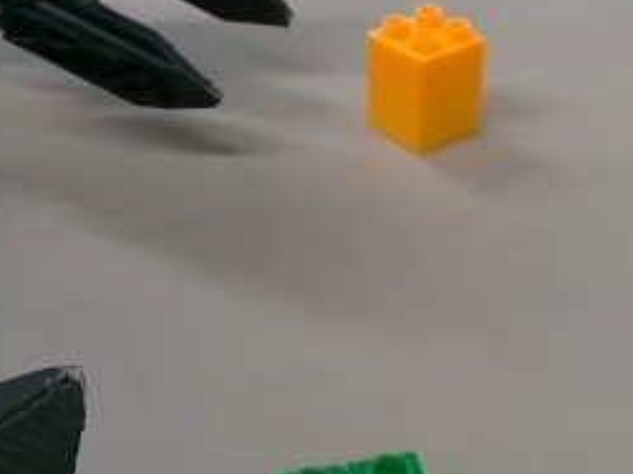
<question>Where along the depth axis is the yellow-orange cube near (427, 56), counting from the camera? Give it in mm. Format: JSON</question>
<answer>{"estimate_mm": 341}</answer>
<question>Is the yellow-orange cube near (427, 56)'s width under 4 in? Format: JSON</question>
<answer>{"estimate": true}</answer>
